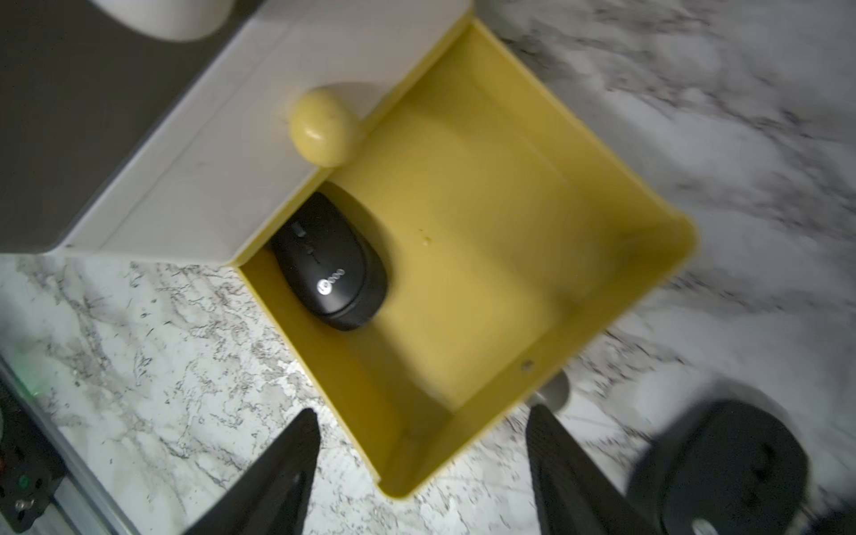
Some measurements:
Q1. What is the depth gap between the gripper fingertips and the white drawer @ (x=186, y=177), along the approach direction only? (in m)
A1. The white drawer @ (x=186, y=177): 0.043 metres.

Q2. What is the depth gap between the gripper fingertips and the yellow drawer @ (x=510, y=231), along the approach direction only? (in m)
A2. The yellow drawer @ (x=510, y=231): 0.134 metres.

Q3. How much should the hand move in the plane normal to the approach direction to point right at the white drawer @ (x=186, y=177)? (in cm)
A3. The gripper should go 8.2 centimetres to the left and 6.5 centimetres up.

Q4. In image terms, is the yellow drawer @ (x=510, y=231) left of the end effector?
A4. no

